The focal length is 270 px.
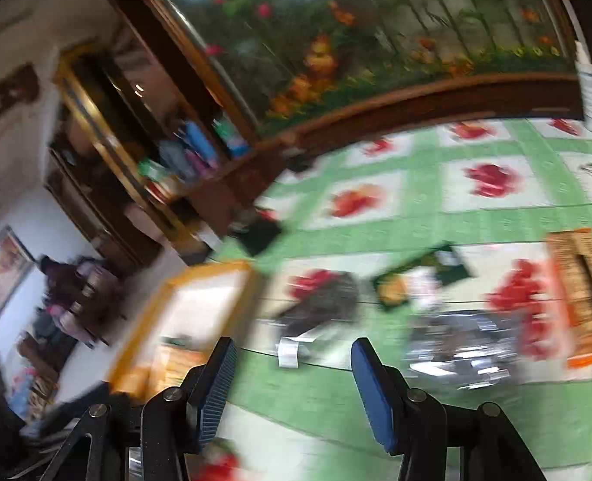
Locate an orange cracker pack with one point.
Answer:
[587,290]

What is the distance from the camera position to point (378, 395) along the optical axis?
7.1cm

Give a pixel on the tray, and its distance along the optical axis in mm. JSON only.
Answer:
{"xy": [140, 333], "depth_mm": 335}

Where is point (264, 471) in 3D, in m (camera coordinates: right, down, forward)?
(-0.024, 0.174, 0.146)

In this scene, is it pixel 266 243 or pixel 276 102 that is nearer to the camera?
pixel 266 243

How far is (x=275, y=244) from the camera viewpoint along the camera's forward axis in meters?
0.41

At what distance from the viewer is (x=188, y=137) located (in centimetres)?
156.7

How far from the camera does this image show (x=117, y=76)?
5.241 feet

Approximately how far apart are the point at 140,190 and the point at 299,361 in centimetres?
230.1

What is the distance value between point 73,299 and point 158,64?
2.42 metres

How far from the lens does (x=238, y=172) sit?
4.883 feet

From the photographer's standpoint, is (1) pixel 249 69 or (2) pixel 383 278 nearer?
(2) pixel 383 278

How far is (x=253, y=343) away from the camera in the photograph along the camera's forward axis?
267 mm

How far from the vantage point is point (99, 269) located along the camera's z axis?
2.61m

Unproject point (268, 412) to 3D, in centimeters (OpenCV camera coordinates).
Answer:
(-2.4, 14.5, 19.2)

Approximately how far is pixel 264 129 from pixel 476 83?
1.12 metres

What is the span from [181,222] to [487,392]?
224.5 cm

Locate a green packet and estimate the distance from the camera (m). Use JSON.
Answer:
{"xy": [422, 273], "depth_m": 0.193}

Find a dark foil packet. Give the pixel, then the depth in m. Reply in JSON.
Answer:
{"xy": [322, 307], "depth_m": 0.227}

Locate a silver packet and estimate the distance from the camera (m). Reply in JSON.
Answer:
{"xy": [461, 351], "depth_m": 0.132}

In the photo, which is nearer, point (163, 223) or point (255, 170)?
point (255, 170)

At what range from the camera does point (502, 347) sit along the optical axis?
117 mm
